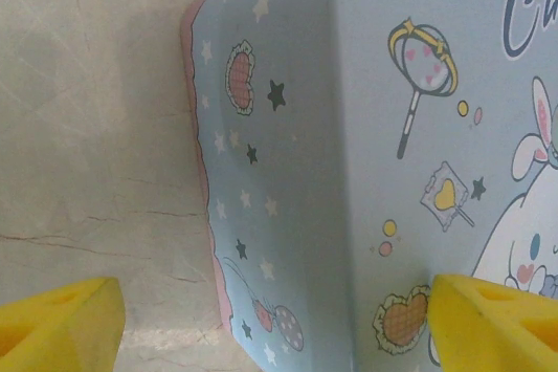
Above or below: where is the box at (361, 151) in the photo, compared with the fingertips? Above.
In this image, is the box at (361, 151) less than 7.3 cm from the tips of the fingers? Yes.
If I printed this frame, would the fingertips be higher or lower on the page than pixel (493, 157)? Lower.
